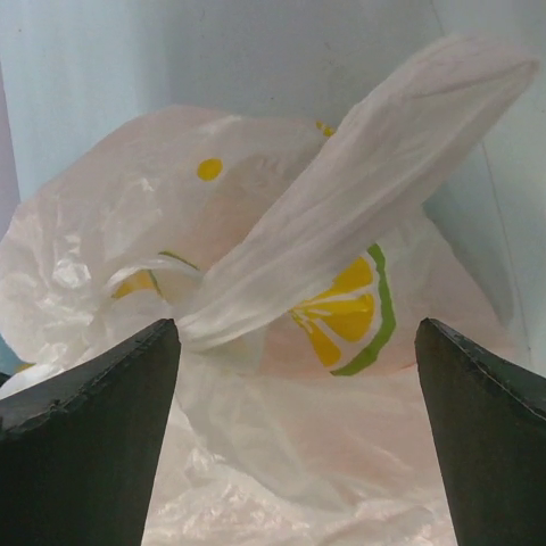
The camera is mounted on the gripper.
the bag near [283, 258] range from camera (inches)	5.9
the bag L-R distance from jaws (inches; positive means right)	-0.2
